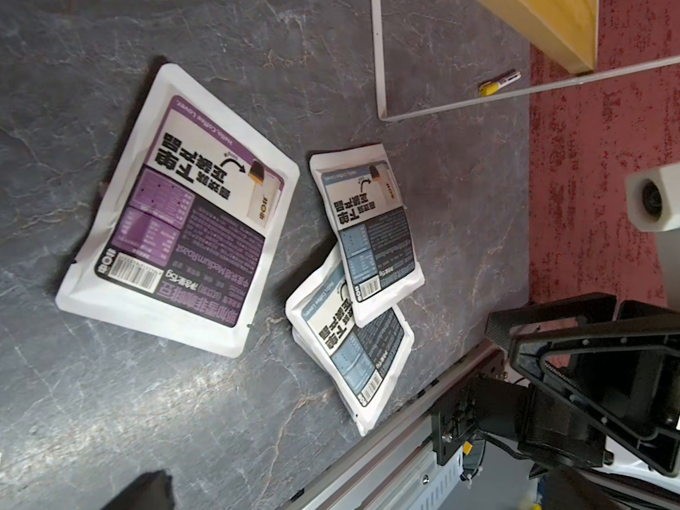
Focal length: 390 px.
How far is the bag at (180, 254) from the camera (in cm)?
20.2
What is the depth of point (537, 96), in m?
0.690
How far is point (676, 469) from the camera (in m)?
0.167
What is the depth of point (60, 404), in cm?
17.6
